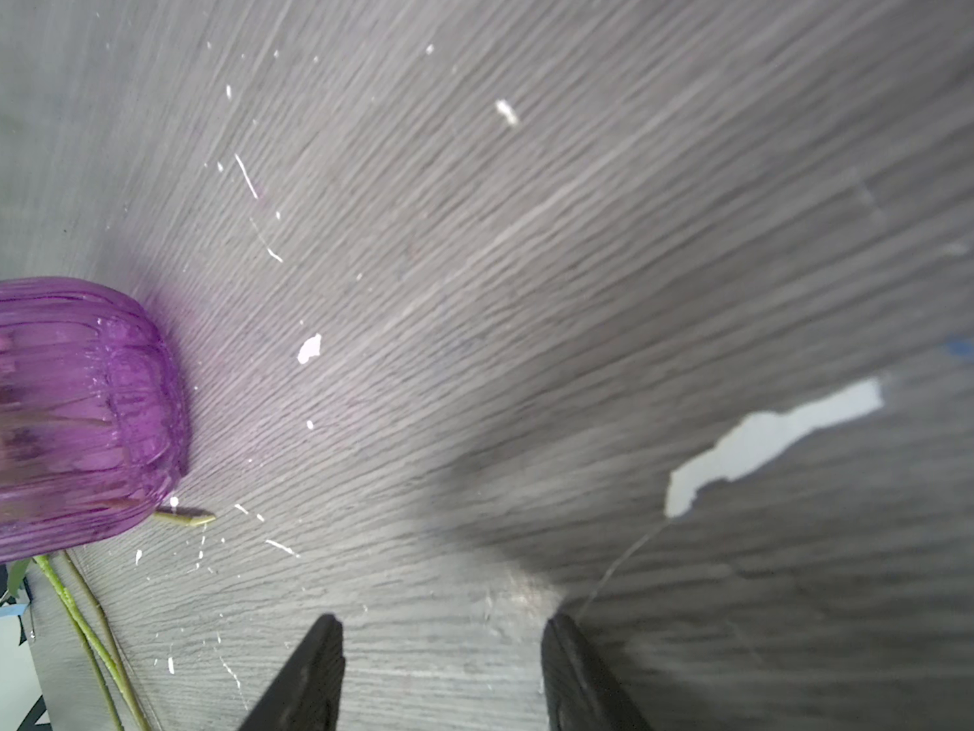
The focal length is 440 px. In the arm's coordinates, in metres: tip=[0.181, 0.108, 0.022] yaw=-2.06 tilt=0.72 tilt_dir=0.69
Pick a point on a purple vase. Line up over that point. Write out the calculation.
Purple vase: pixel (18, 431)
Going straight down, the gripper lands at: (484, 593)
Offset right in the image ≈ -0.149 m
Offset up in the image ≈ 0.024 m
Image right, in the arm's axes = (cos(yaw), sin(yaw)) = (cos(-2.06), sin(-2.06)) = (-0.470, -0.883)
Image up, in the arm's axes = (-sin(yaw), cos(yaw)) = (0.883, -0.470)
Move = offset right × image right + offset up × image up = -0.149 × (-0.470, -0.883) + 0.024 × (0.883, -0.470) = (0.091, 0.120) m
New position = tip + move = (0.181, 0.108) + (0.091, 0.120) = (0.272, 0.228) m
Length of the move = √(0.091² + 0.120²) = 0.151 m
Already lined up (within 0.02 m)? 0.151 ≥ 0.02, so no
